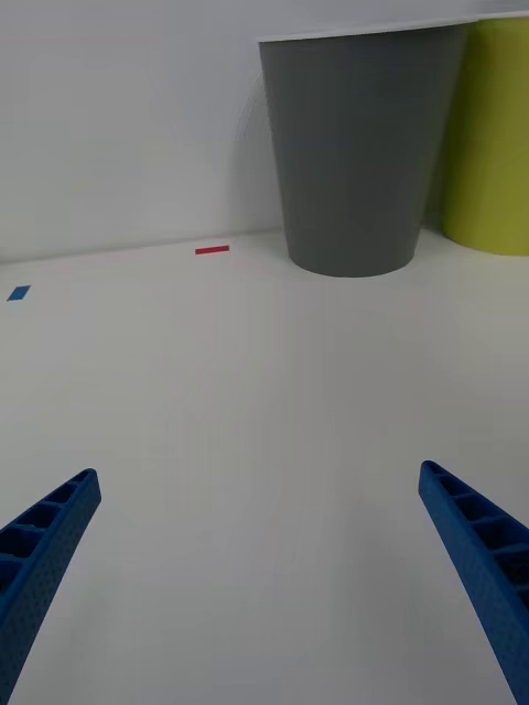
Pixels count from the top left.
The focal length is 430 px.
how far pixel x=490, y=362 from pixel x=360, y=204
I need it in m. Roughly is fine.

0.20 m

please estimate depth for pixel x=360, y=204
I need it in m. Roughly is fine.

0.44 m

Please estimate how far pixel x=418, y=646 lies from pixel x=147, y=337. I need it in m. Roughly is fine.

0.32 m

